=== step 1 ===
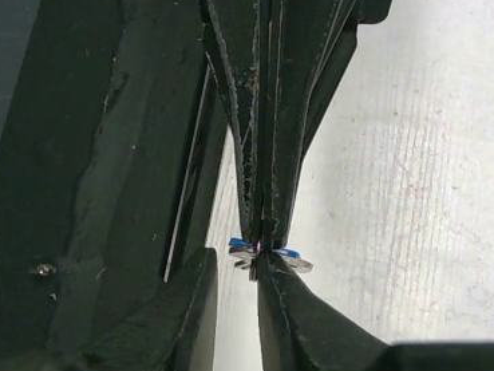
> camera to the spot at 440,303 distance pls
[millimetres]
~310 millimetres
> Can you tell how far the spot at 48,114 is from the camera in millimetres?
~370 millimetres
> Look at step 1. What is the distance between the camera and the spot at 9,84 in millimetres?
~380 millimetres
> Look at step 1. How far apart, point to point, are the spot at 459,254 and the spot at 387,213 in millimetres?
~49 millimetres
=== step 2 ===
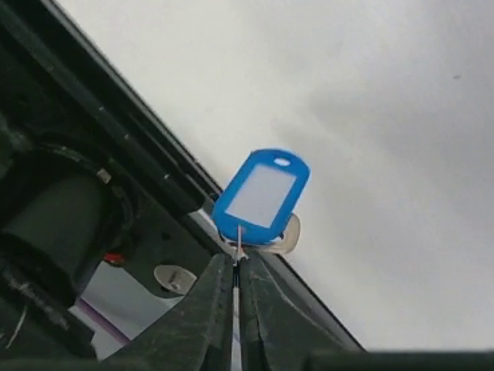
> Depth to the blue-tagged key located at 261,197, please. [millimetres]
~158 millimetres
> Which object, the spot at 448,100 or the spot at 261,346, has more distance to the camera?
the spot at 448,100
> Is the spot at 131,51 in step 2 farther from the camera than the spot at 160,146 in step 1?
nope
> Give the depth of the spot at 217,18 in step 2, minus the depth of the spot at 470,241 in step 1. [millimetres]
-127 millimetres
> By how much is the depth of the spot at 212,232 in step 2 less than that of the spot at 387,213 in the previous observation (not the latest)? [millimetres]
43 millimetres
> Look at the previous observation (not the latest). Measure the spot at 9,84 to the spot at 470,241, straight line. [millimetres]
~330 millimetres
